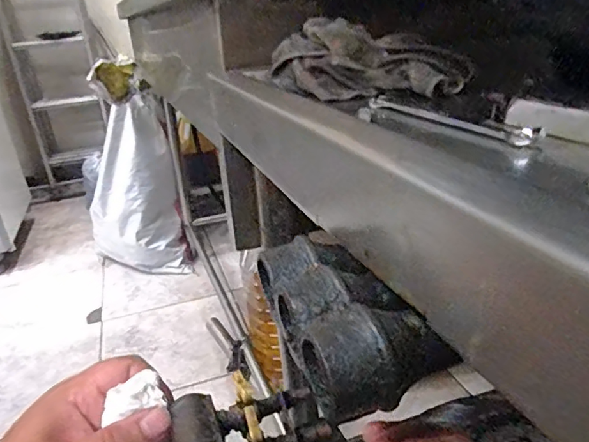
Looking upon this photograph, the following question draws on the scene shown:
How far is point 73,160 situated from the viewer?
2694 mm

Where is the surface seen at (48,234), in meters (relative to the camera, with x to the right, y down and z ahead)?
(-1.164, 0.065, 2.362)

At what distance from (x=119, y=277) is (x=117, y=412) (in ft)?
5.340

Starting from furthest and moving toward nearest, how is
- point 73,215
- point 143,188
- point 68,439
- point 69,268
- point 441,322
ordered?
1. point 73,215
2. point 69,268
3. point 143,188
4. point 441,322
5. point 68,439

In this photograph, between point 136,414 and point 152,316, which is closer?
point 136,414

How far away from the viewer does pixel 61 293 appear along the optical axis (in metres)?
1.801

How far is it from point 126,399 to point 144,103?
1442mm

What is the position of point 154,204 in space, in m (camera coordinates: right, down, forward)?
(-0.489, -0.059, 1.751)

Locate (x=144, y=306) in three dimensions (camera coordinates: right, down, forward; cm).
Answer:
(-49.9, 28.4, 166.5)

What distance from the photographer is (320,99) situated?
41.0cm

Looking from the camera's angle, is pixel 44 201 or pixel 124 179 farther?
pixel 44 201

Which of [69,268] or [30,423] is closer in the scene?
[30,423]

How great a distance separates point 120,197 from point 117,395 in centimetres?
152.7

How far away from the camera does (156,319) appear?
1.547m

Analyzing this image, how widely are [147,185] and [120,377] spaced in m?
1.512

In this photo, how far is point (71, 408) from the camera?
0.267 metres

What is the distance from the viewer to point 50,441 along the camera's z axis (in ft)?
0.819

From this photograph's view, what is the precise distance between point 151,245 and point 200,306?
0.343 meters

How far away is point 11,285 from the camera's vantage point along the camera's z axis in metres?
1.873

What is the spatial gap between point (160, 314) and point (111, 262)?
42.5 cm

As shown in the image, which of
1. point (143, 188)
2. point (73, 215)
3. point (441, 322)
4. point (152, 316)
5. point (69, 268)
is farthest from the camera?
point (73, 215)

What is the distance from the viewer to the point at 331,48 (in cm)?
40.3

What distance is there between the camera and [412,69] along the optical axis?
1.254ft
